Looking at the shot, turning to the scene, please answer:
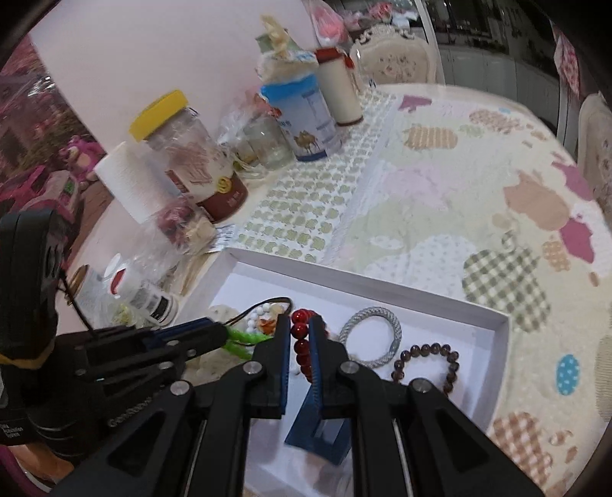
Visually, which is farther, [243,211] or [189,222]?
[243,211]

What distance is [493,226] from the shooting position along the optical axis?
200 mm

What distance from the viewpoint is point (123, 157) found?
0.293 meters

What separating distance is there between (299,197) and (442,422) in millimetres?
353

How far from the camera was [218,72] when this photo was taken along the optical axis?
0.454 meters

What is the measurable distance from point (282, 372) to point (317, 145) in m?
0.406

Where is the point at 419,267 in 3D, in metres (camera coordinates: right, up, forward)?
(0.129, -0.006, 0.218)

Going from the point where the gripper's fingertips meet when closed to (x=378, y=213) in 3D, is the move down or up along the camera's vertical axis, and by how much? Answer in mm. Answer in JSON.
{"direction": "up", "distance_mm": 98}

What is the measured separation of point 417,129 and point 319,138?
201 mm

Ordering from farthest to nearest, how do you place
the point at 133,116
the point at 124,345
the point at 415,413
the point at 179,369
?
the point at 133,116 → the point at 124,345 → the point at 179,369 → the point at 415,413

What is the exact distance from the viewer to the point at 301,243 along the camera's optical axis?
303 mm

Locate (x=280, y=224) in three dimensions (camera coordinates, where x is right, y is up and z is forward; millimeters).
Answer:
(-22, 54, 344)

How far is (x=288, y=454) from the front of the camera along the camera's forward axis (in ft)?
0.515

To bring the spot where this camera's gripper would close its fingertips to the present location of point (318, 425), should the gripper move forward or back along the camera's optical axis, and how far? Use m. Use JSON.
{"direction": "forward", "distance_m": 0.020}

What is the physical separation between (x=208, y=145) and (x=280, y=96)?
0.484 feet

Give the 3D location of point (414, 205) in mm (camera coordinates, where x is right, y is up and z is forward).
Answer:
(153, 71, 266)

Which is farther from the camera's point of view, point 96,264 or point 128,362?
point 96,264

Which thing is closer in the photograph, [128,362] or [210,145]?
[128,362]

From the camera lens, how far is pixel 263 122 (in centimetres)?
41.1

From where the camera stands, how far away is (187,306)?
27.9 centimetres

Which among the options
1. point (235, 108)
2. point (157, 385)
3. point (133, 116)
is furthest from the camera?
point (235, 108)

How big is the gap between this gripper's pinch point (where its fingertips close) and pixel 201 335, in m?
0.072

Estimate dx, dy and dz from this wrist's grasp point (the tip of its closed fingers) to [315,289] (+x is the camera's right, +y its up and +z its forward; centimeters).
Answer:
(2.1, 0.6, 12.3)

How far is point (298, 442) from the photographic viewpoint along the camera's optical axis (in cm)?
14.0

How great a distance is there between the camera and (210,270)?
29.9 centimetres

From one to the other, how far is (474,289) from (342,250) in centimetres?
15.6

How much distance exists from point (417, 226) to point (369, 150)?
200mm
